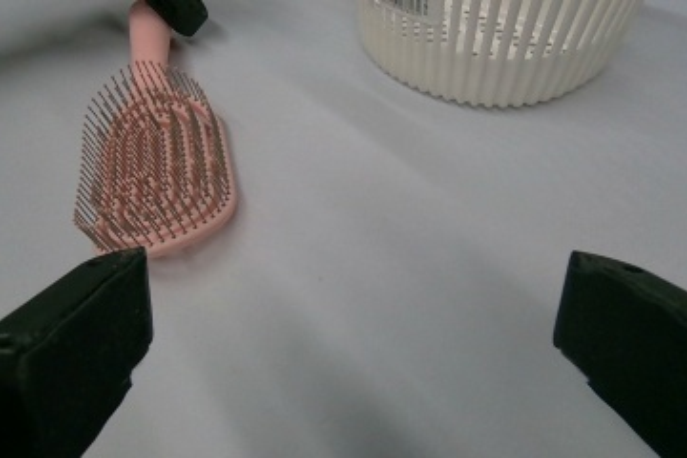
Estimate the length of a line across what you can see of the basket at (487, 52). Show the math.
True size ≈ 12.3 cm
Opposite edges: (369, 53), (611, 53)
Apparent size = 611 − 369 = 242 px
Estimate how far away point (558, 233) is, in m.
0.171
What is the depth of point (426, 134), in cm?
21.5
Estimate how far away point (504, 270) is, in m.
0.165
